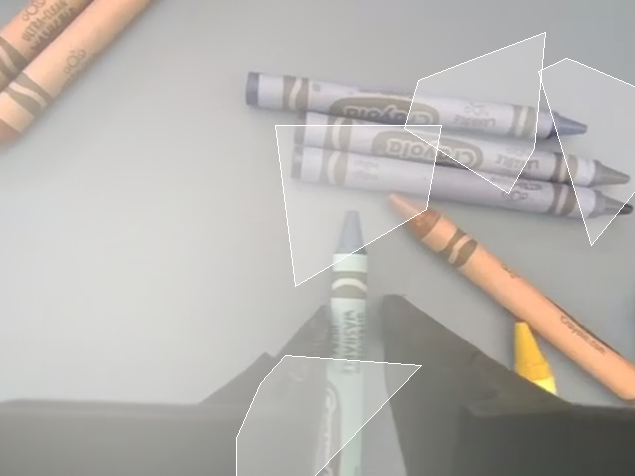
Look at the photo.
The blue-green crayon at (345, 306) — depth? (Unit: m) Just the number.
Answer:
0.100
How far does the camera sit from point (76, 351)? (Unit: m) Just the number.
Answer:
0.101
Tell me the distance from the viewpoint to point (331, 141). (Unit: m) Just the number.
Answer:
0.106
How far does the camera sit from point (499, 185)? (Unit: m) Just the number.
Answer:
0.109
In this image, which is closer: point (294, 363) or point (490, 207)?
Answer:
point (294, 363)
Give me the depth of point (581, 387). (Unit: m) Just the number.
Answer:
0.113
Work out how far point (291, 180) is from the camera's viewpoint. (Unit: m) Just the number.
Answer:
0.110
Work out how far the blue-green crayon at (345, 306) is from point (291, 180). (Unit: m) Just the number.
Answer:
0.035
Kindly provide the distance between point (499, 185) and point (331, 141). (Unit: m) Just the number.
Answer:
0.044
